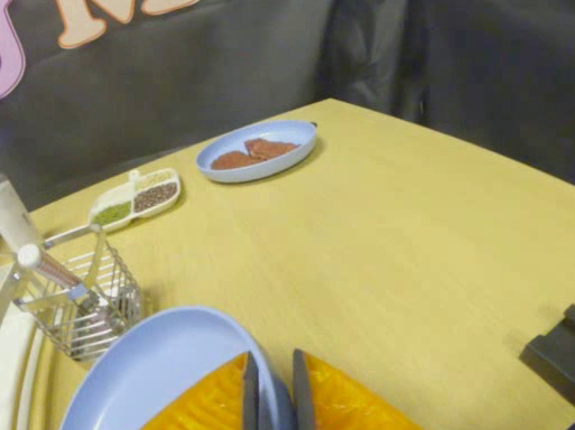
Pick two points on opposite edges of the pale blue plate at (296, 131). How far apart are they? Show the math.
Real size ≈ 20.6 cm
Edges: (200, 170), (316, 131)
Size in the image = sqrt((316 - 200)^2 + (170 - 131)^2) = 122 px
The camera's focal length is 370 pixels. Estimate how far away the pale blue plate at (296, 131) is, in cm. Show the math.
Distance from the camera = focal length * real size / size in the image = 370 * 20.6 / 122 = 62.5 cm
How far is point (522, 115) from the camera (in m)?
0.725
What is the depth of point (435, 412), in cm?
18.6
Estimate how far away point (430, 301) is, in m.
0.269
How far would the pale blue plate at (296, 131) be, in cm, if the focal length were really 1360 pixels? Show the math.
Distance from the camera = focal length * real size / size in the image = 1360 * 20.6 / 122 = 229.6 cm
